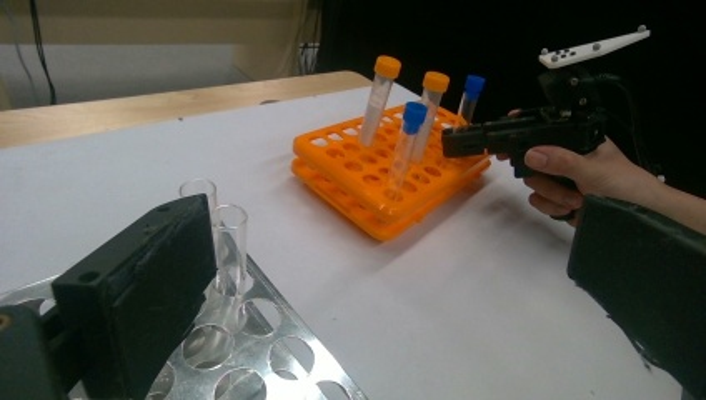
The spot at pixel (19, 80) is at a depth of 47.1in.
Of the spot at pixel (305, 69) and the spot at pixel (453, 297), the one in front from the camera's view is the spot at pixel (453, 297).
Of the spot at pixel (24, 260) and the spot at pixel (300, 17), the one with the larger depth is the spot at pixel (300, 17).
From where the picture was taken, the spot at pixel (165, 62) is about 79.2in away.
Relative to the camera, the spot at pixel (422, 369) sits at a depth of 9.4in.
